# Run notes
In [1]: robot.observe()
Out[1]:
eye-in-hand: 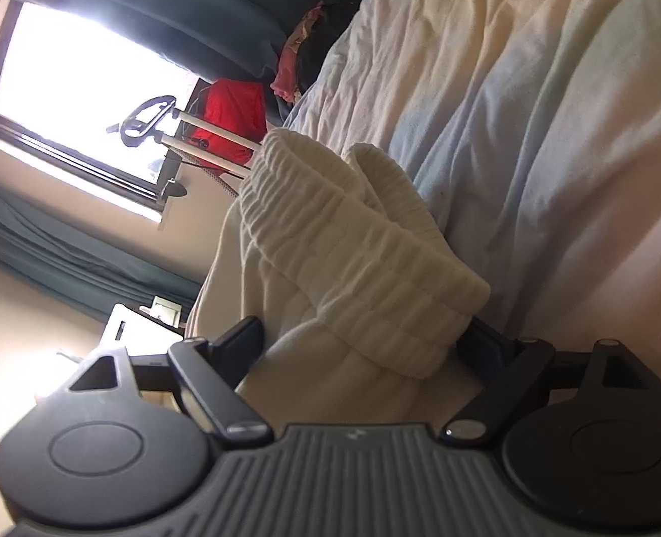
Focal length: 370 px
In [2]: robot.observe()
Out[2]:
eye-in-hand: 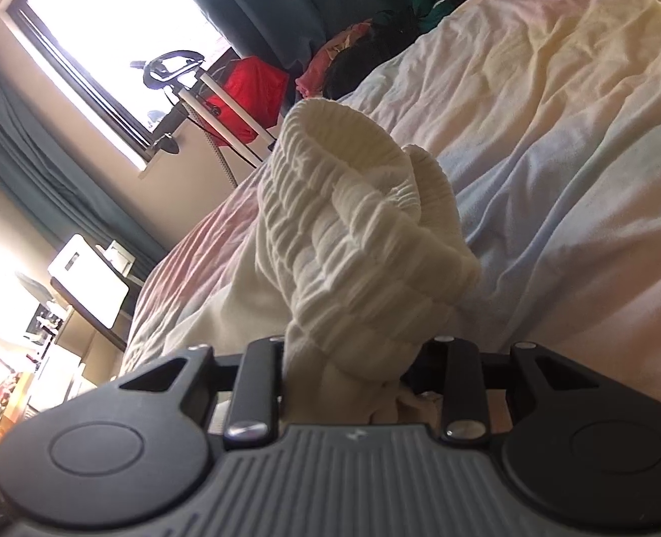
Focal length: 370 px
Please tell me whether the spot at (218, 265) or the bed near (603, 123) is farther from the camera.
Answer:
spot at (218, 265)
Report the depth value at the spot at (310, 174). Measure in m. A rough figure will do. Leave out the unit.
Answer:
0.1
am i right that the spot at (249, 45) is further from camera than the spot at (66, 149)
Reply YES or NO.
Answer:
NO
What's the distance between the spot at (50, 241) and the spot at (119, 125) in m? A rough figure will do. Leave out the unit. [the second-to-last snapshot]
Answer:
1.1
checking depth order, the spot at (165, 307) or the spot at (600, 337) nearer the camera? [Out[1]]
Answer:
spot at (600, 337)
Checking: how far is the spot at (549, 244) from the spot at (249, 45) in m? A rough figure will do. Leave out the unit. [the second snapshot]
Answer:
1.5
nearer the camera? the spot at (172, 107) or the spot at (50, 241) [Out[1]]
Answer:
spot at (172, 107)
